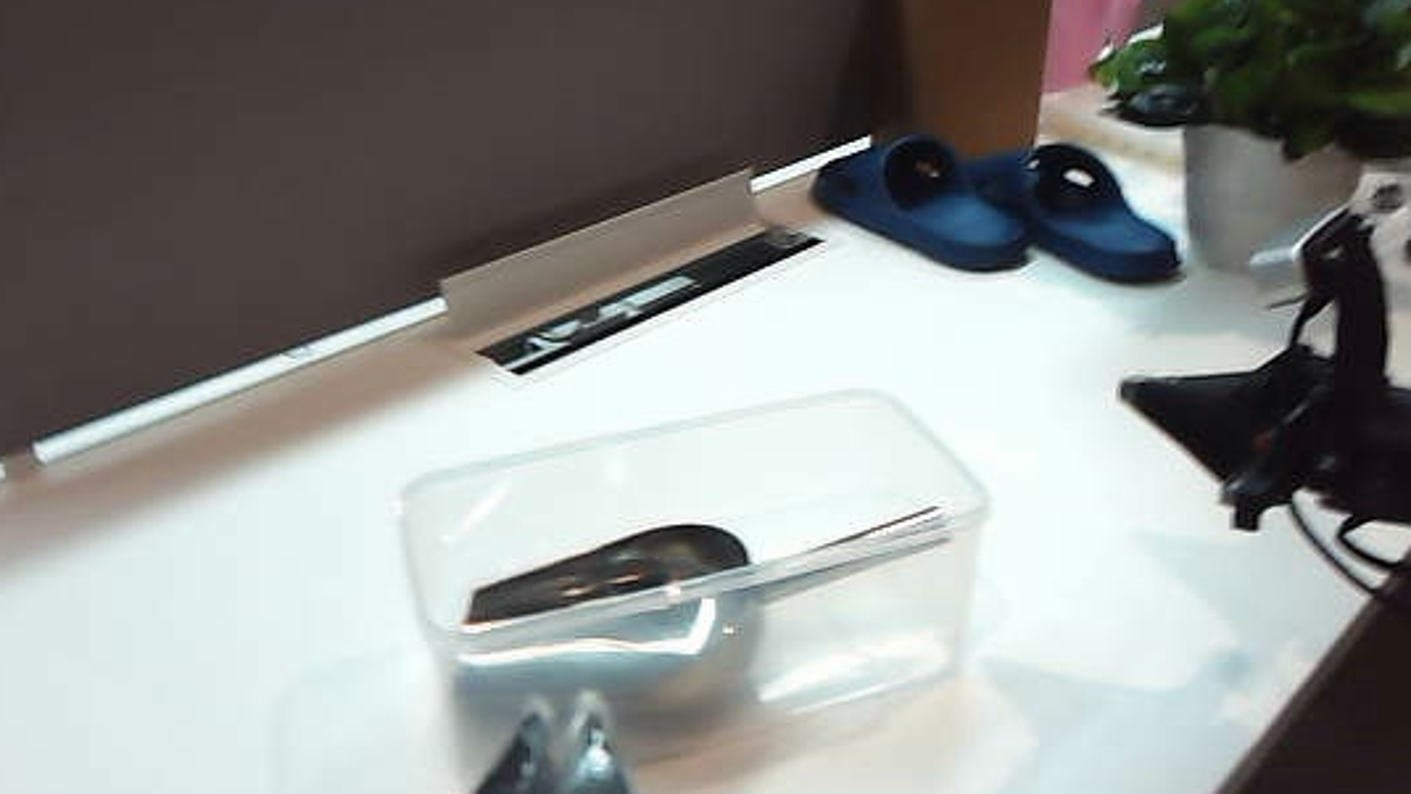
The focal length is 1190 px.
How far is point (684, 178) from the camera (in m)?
1.165
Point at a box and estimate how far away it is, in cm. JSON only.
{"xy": [808, 626], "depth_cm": 60.6}
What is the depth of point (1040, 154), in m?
1.142
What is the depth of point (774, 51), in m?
1.188
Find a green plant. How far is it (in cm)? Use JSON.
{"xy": [1312, 51], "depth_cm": 91.1}
